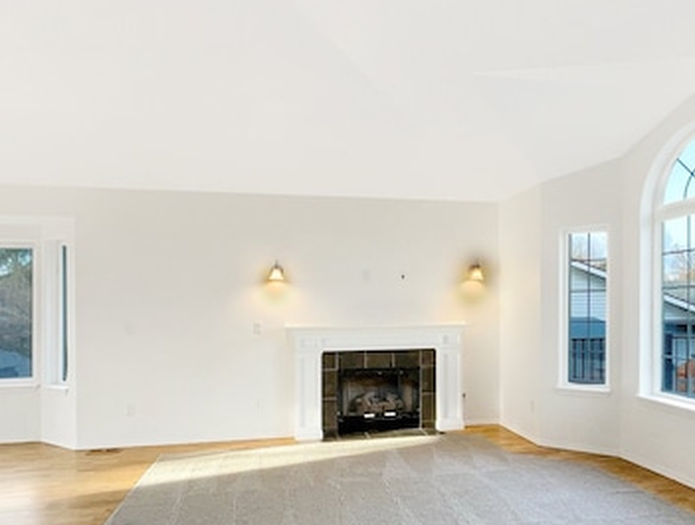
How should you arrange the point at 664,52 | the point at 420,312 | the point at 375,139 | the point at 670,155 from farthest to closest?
the point at 420,312, the point at 375,139, the point at 670,155, the point at 664,52

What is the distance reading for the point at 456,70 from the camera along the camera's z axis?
4.12 m

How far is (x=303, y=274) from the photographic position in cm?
640

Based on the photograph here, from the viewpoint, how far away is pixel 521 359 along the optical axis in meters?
6.10

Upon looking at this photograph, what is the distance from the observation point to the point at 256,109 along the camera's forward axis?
5.17 meters

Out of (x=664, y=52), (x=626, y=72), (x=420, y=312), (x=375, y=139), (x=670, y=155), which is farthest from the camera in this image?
(x=420, y=312)

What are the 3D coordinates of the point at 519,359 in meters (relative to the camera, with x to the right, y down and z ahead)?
(1.79, 1.01, 6.15)

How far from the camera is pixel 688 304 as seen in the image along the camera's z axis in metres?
4.46

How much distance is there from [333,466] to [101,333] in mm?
2643

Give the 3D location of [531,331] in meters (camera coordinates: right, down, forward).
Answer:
(1.83, 0.69, 5.90)

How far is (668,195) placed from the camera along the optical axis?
186 inches

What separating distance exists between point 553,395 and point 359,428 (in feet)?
6.80

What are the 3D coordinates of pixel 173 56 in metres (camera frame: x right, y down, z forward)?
(-1.17, -1.39, 4.60)

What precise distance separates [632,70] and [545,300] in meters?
2.40

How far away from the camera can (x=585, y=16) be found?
3123 millimetres

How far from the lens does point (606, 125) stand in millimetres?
4671

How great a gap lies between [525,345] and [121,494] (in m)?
3.87

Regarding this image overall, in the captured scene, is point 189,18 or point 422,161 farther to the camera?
point 422,161

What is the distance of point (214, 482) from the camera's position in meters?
4.57

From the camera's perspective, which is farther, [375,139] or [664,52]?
[375,139]

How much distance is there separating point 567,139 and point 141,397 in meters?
4.53

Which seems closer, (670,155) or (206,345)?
(670,155)

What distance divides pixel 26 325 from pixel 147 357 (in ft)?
4.64
